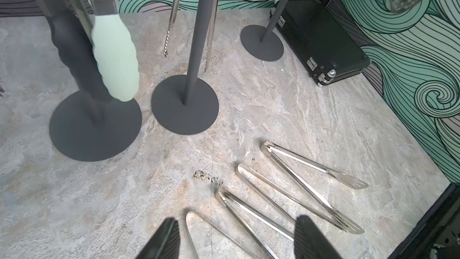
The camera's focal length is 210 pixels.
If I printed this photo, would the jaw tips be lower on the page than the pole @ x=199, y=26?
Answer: Yes.
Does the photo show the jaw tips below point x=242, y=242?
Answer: No.
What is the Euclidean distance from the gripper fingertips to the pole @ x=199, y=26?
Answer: 9.9 inches.
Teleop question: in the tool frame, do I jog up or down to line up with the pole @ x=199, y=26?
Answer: Up.
